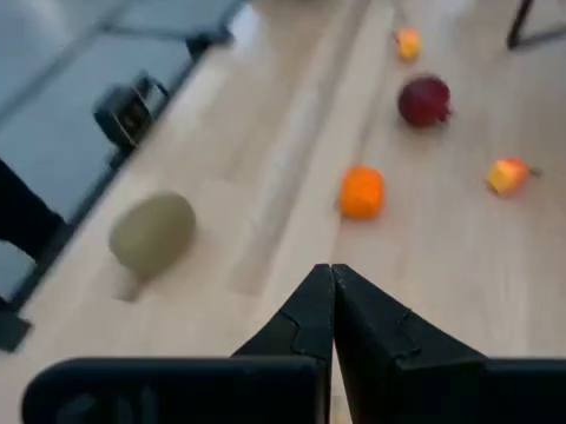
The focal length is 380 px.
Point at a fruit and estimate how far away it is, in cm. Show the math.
Position in the image: (425, 93)
Endpoints: (424, 75), (424, 126)
Span in the image = 126 − 75 = 51 px
Physical span ≈ 4.7 cm
Depth = focal length × physical span / span in the image = 380 × 4.7 / 51 = 35.0 cm
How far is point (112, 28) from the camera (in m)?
2.352
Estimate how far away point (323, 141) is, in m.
0.382
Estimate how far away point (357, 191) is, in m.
0.309
